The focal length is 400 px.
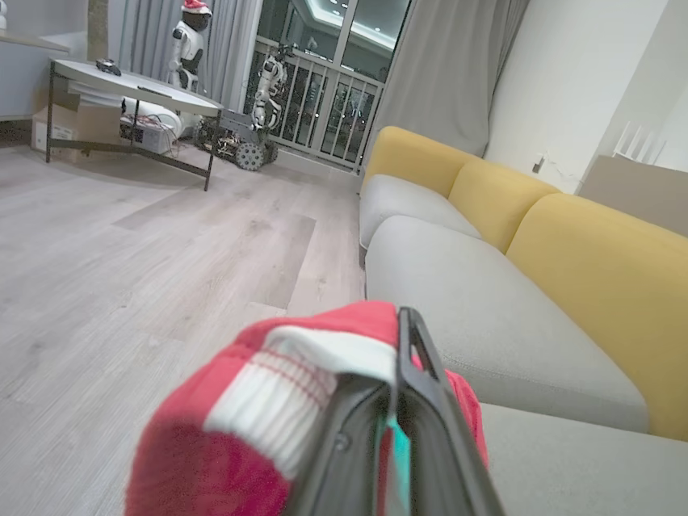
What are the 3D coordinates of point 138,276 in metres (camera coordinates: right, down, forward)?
(-0.649, 0.060, 1.365)

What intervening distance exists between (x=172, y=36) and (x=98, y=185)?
194.3cm

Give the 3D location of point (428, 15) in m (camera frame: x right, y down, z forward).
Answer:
(0.725, -2.084, 3.382)

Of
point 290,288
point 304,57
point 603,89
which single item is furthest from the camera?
point 304,57

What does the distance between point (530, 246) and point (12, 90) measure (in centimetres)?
239.2

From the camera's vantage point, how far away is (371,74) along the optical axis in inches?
149.87

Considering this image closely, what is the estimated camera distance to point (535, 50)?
2983 mm

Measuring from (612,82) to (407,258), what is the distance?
1.627 m

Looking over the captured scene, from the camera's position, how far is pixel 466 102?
346.7 centimetres

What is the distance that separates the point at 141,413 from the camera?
2.841 ft

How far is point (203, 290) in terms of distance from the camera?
1.398 meters

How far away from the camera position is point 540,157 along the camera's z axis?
2.398m

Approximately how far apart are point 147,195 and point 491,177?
1802 mm

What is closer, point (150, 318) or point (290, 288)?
point (150, 318)

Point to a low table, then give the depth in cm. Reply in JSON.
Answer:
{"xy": [157, 92], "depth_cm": 202.5}

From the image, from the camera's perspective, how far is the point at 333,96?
386.7cm

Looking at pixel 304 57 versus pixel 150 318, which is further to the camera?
pixel 304 57

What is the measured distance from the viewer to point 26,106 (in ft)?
6.701
